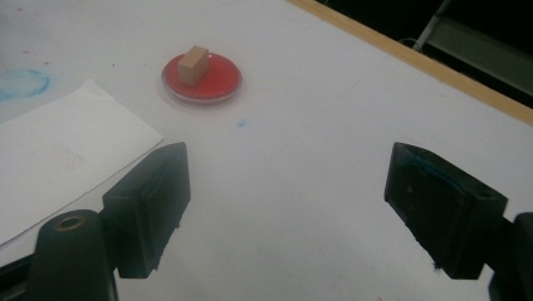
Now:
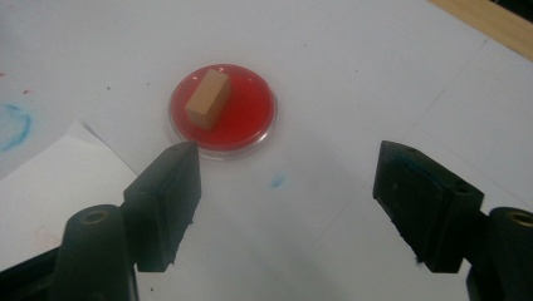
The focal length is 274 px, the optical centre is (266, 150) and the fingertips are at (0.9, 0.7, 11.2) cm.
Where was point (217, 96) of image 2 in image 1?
[200, 58]
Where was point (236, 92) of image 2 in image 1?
[213, 66]
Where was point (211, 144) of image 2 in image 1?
[193, 95]
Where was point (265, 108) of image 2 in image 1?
[234, 78]
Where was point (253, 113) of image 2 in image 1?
[225, 80]
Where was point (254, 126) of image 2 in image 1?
[226, 87]
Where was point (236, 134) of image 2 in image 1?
[213, 90]
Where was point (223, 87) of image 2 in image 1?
[204, 55]
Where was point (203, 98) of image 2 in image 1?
[190, 58]
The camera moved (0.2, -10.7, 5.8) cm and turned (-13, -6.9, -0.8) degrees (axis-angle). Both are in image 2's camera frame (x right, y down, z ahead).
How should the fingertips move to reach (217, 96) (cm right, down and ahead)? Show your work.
Same point in image 1: (200, 58)
Lens distortion: small
Without the rotation = (200, 58) rotated by (13, 6.9, 0.8) degrees = (231, -16)
Disparity in y = -16 − 96 = -112 px
Pixels from centre = -16 − 150 = -166 px
Depth = (focal length × move down − pixels from centre × move ahead) ÷ disparity = (274 × (-10.7) − (-166) × 5.8) ÷ (-112) = (-2931.8 − (-962.8)) ÷ (-112) = -1969 ÷ (-112) = 17.6 cm
Right of the camera = (x − centre x) × depth ÷ focal length = (217 − 266) × 17.6 ÷ 274 = -3.1 cm
Down from the camera = (y − centre y) × depth ÷ focal length = (96 − 150) × 17.6 ÷ 274 = -3.5 cm
Offset = (right, down, depth) − fingertips = (-3.1, -3.5, 17.6) − (0.9, 0.7, 11.2) = (-4.0, -4.2, 6.4) cm
Between the fingers? no
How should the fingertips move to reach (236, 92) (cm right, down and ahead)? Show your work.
Same point in image 1: (213, 66)
Lens distortion: small
Without the rotation = (213, 66) rotated by (13, 6.9, 0.8) degrees = (245, -7)
Disparity in y = -7 − 92 = -99 px
Pixels from centre = -7 − 150 = -157 px
Depth = (focal length × move down − pixels from centre × move ahead) ÷ disparity = (274 × (-10.7) − (-157) × 5.8) ÷ (-99) = (-2931.8 − (-910.6)) ÷ (-99) = -2021.2 ÷ (-99) = 20.4 cm
Right of the camera = (x − centre x) × depth ÷ focal length = (236 − 266) × 20.4 ÷ 274 = -2.2 cm
Down from the camera = (y − centre y) × depth ÷ focal length = (92 − 150) × 20.4 ÷ 274 = -4.3 cm
Offset = (right, down, depth) − fingertips = (-2.2, -4.3, 20.4) − (0.9, 0.7, 11.2) = (-3.1, -5.0, 9.2) cm
Between the fingers? no
